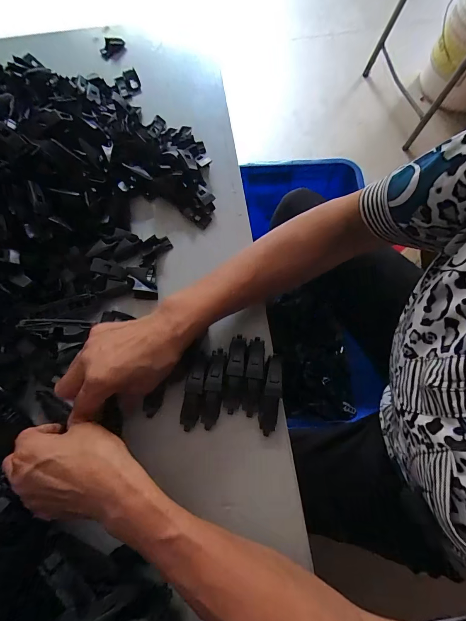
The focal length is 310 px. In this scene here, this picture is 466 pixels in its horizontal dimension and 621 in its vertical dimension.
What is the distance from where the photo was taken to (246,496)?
304 mm

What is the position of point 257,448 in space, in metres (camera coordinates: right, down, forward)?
(0.025, 0.140, 0.318)

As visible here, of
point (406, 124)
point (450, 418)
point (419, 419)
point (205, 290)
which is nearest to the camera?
point (450, 418)

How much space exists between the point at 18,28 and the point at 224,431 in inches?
31.81

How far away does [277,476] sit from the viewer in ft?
1.01

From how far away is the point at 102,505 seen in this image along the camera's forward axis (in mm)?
233

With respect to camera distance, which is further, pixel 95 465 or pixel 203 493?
pixel 203 493

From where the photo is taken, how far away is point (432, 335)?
247mm

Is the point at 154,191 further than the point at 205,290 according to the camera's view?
Yes

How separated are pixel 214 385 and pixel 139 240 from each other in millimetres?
199

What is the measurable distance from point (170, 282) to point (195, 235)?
7.1 cm

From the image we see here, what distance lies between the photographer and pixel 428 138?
1131 millimetres

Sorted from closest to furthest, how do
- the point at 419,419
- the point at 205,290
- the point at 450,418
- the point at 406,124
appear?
1. the point at 450,418
2. the point at 419,419
3. the point at 205,290
4. the point at 406,124

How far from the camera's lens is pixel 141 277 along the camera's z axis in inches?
14.49

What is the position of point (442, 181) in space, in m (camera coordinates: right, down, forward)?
(0.157, -0.096, 0.234)

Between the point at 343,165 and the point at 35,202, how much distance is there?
0.66 metres

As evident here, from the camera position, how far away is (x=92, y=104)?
1.418ft

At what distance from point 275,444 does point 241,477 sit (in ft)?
0.15

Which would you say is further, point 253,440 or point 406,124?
point 406,124

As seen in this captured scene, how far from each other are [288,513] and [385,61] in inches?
60.97

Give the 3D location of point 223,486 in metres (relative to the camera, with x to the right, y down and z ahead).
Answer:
(-0.010, 0.173, 0.308)

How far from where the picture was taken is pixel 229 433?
1.057ft

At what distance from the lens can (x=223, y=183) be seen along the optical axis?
421 mm
